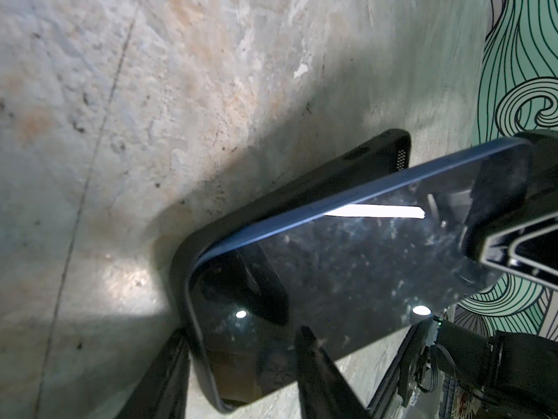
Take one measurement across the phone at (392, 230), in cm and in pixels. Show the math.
True span ~ 14.8 cm
Edge pixels: (186, 331), (529, 164)
Span in pixels = sqrt((529 - 186)**2 + (331 - 164)**2) = 381 px
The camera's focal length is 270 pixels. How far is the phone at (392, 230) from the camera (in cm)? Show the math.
Distance = focal length * true span / span in pixels = 270 * 14.8 / 381 = 10.5 cm
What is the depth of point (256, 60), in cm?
10.4
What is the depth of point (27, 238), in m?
0.06
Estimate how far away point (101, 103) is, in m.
0.07
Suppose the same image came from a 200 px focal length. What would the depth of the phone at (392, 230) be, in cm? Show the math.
Distance = focal length * true span / span in pixels = 200 * 14.8 / 381 = 7.8 cm
